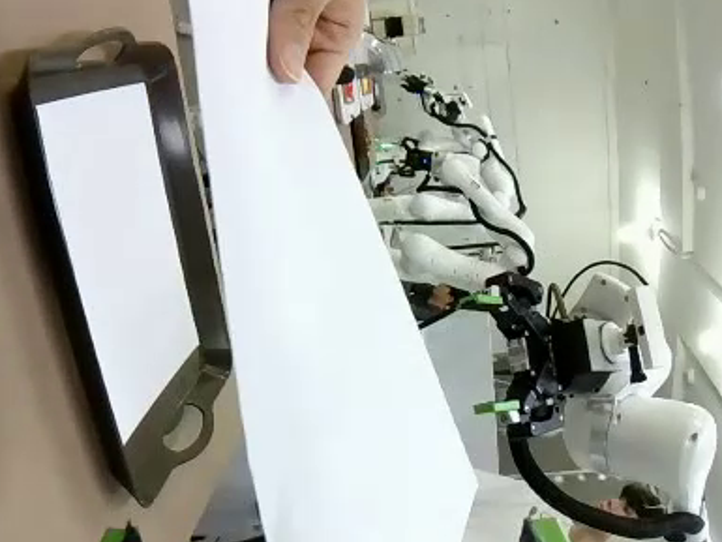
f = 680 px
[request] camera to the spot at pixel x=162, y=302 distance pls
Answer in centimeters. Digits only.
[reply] 66.3
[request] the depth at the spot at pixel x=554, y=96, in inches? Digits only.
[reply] 198.8
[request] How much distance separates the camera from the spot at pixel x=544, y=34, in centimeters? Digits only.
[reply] 491.6
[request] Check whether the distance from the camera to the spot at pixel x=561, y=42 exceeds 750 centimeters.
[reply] Nope
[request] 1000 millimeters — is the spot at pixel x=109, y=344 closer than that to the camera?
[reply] Yep
